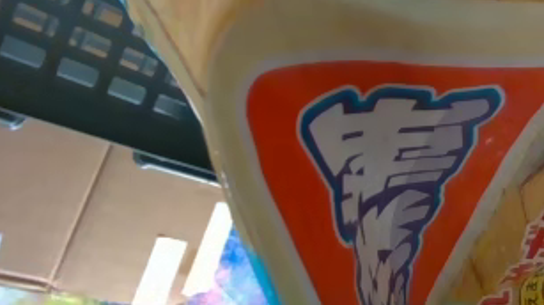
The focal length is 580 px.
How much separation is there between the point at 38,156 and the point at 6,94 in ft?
1.707

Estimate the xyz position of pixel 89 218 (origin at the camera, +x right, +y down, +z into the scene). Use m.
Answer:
(-0.278, 0.104, 0.958)

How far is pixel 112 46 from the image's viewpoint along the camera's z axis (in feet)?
1.401

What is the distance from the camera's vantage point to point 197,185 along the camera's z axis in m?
1.007

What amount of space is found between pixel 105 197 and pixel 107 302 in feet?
0.618

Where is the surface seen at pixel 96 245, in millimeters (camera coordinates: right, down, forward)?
(-273, 148, 977)

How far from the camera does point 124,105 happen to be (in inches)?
17.30

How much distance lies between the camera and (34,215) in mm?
926

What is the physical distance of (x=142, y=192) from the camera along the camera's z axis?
0.977 metres

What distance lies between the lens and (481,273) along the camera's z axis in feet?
0.367

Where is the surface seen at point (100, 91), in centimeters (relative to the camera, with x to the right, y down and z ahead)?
(-11.8, -4.3, 43.1)

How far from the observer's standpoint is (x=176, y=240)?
1025mm

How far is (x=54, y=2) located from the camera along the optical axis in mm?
406

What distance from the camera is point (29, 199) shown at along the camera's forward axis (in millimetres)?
918
